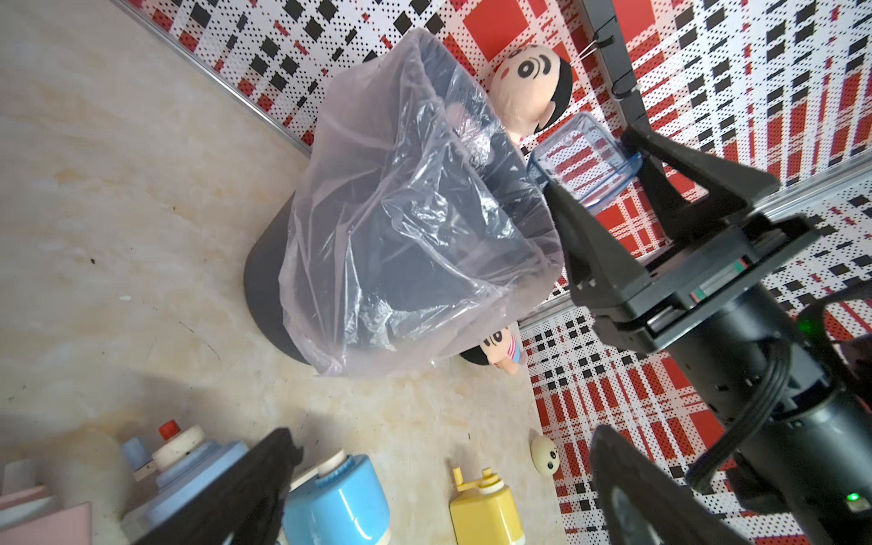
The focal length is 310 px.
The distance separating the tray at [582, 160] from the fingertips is 184 millimeters.
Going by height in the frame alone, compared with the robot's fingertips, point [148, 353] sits higher.
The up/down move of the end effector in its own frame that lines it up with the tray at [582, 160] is 57 millimeters up.
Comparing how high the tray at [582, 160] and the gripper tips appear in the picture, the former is higher.
